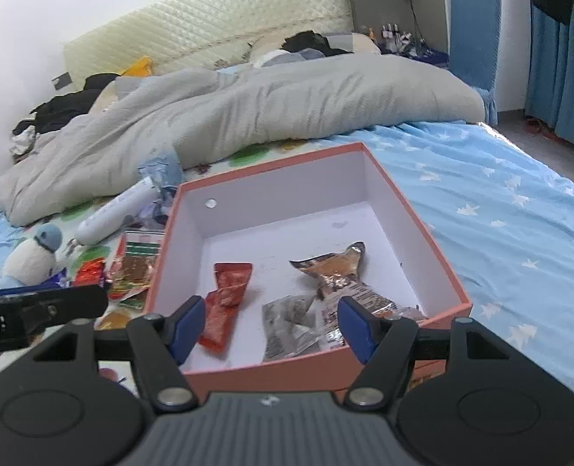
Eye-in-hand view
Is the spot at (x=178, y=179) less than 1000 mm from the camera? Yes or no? yes
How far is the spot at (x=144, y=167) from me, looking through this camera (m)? roughly 0.712 m
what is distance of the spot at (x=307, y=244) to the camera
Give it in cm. roughly 51.4 cm
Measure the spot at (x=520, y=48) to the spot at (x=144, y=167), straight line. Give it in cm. roughly 222.4 cm
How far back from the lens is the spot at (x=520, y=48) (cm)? roughly 142.4 cm
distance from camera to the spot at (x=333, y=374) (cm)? roughly 25.8 cm
